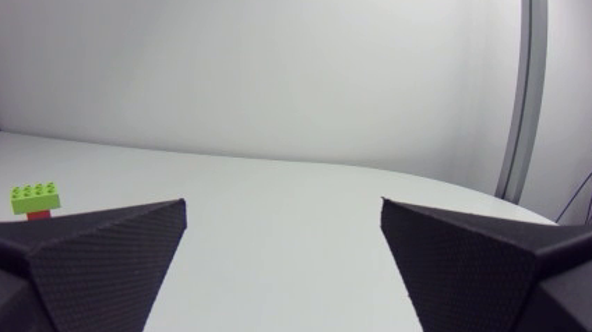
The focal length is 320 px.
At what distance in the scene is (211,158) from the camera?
2.498 feet

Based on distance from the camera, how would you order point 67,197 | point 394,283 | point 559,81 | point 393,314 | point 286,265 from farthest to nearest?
point 559,81 > point 67,197 > point 286,265 > point 394,283 > point 393,314

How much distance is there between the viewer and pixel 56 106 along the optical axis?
737 millimetres

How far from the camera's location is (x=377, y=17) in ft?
2.312

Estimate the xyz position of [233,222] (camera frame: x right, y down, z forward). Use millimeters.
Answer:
(-95, 89, 481)

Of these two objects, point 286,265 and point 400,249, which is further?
point 286,265

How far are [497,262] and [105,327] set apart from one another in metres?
0.090

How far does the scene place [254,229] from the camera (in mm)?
469

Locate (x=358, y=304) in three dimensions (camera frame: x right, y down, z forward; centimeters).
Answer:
(6.9, 15.6, 32.7)

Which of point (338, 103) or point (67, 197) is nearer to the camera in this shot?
point (67, 197)

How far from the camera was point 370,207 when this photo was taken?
0.574m

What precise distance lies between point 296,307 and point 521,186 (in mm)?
585

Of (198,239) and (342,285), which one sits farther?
(198,239)

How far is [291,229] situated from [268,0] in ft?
1.743

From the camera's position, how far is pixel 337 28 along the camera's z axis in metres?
0.711

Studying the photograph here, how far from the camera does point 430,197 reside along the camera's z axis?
0.627m

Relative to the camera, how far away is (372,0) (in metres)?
0.689

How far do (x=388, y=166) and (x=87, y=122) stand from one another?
856 mm

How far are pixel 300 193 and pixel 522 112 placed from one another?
0.517 metres

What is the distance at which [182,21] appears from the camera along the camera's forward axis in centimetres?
68.7

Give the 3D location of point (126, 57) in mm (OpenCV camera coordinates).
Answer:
(-442, -270, 707)

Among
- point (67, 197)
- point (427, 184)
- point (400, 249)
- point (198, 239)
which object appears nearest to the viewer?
point (400, 249)

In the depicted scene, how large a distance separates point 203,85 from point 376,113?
44.3 cm
